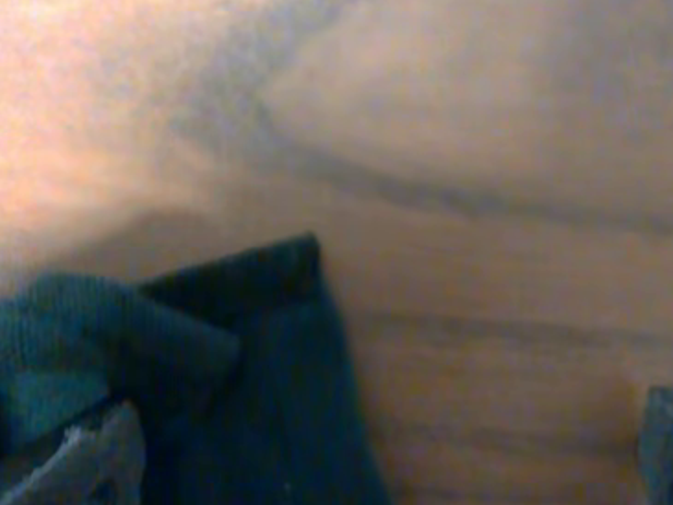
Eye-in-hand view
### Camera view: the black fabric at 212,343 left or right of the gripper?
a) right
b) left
b) left

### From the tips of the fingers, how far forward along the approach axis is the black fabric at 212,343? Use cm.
1.0 centimetres

